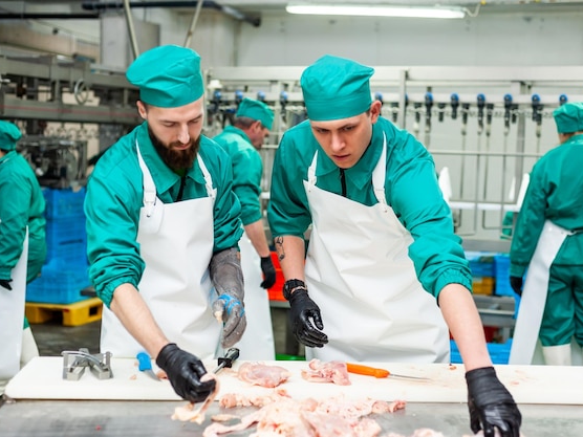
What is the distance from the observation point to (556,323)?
194 inches

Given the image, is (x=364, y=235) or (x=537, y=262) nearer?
(x=364, y=235)

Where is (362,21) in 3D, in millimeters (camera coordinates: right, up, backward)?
(897, 2500, -10000)

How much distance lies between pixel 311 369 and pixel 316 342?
0.27 m

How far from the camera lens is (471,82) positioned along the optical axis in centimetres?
594

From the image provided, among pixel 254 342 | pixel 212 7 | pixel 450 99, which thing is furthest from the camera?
pixel 212 7

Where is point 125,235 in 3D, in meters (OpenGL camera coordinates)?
(-0.50, -0.05, -2.37)

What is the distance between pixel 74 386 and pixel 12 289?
326 cm

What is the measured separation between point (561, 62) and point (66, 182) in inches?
228

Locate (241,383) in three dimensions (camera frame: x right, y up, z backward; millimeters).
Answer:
(-149, -492, -2354)

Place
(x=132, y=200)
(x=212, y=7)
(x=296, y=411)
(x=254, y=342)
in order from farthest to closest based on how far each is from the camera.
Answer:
1. (x=212, y=7)
2. (x=254, y=342)
3. (x=132, y=200)
4. (x=296, y=411)

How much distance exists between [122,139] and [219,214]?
1.45ft

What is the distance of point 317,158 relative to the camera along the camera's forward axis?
2850 mm

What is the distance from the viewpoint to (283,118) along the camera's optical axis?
640 cm

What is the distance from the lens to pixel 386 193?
2737 mm

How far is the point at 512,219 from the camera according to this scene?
6.12 metres

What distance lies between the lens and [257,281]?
5084 mm

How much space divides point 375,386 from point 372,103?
94 cm

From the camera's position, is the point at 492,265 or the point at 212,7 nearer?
the point at 492,265

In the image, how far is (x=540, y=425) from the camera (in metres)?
2.12

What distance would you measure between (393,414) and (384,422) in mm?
70

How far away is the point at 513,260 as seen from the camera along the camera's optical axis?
16.4 ft
